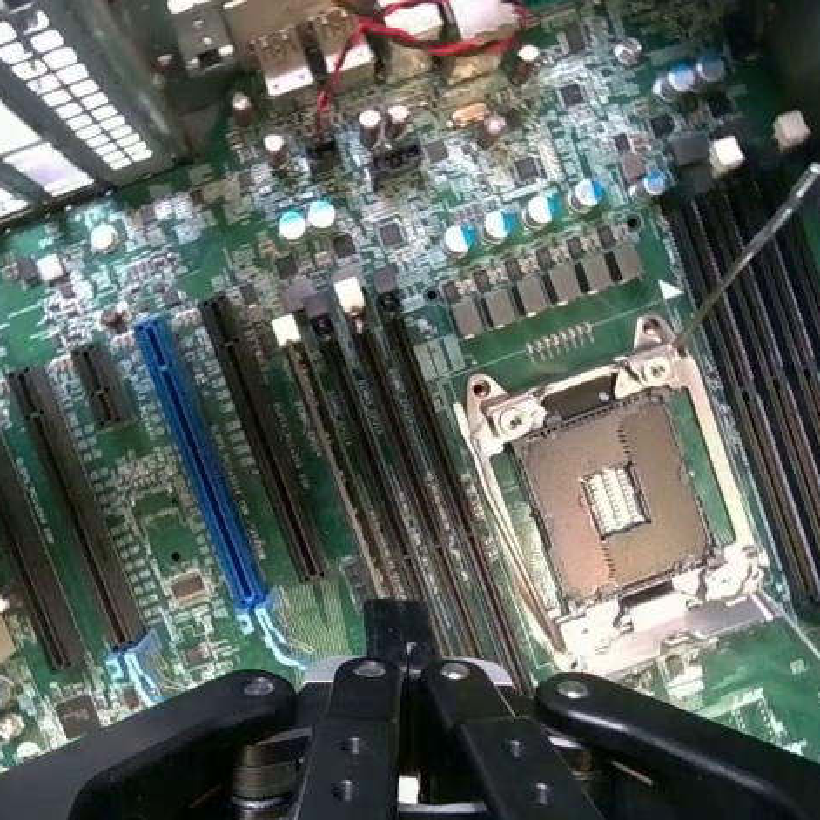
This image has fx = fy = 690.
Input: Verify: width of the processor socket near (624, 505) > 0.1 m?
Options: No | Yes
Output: No
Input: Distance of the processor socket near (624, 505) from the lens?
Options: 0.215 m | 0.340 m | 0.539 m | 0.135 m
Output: 0.215 m
